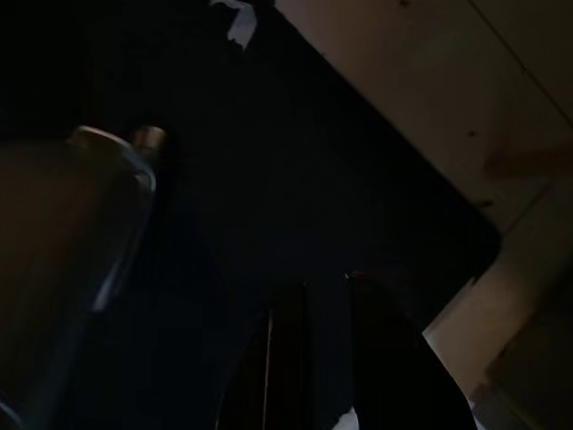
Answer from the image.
measured depth of pixel (412,24): 59.9 cm.
pixel (425,308) camera range: 66.8 cm.
sensor-to-pixel (435,83) distance: 61.7 cm.
range to pixel (455,143): 63.5 cm.
